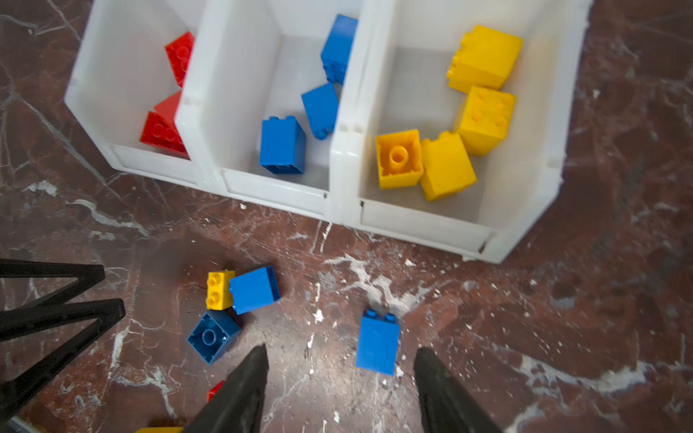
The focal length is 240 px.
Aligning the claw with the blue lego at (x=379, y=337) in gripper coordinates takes 32 millimetres to the right and 85 millimetres down.
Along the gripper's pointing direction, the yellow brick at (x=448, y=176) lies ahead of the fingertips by 117 millimetres.
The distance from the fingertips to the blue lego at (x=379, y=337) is 119 millimetres.
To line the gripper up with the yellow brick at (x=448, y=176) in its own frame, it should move 82 millimetres to the right and 31 millimetres up.
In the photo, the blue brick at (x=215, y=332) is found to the left of the gripper.
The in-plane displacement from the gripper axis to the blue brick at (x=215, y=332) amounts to 114 millimetres to the left and 98 millimetres down.
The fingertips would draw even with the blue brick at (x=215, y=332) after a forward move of 90 millimetres.
